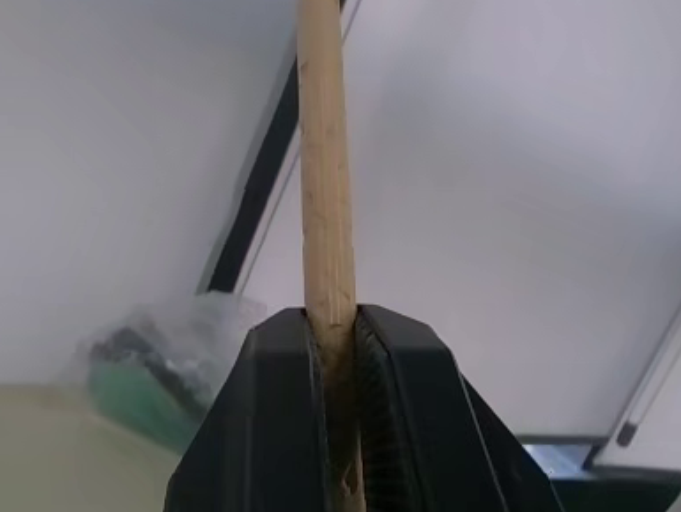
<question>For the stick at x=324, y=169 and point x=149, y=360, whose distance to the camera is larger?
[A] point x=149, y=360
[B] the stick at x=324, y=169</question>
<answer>[A]</answer>
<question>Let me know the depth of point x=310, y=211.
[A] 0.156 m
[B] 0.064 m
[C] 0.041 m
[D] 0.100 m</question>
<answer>[D]</answer>
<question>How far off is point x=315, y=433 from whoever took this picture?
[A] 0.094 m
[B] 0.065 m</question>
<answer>[B]</answer>
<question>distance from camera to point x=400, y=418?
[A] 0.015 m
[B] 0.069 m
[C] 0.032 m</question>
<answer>[B]</answer>
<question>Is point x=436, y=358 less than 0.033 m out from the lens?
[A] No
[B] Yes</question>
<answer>[A]</answer>
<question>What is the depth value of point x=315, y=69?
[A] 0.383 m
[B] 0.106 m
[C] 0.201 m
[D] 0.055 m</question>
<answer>[B]</answer>
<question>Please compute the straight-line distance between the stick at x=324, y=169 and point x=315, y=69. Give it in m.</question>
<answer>0.016 m</answer>
